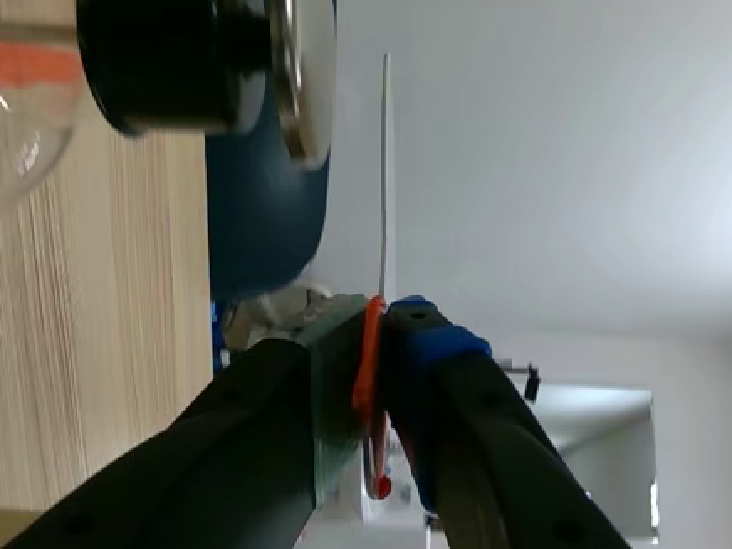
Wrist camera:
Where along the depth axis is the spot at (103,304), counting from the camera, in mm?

Somewhere near 373 mm.

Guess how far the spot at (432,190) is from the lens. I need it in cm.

165.1 cm, roughly.

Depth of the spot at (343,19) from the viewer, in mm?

Estimated at 1161 mm.

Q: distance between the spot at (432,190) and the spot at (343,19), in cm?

Best guess: 57.9 cm.

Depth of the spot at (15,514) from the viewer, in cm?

Looks like 20.6 cm.

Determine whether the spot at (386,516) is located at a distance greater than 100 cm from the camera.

Yes

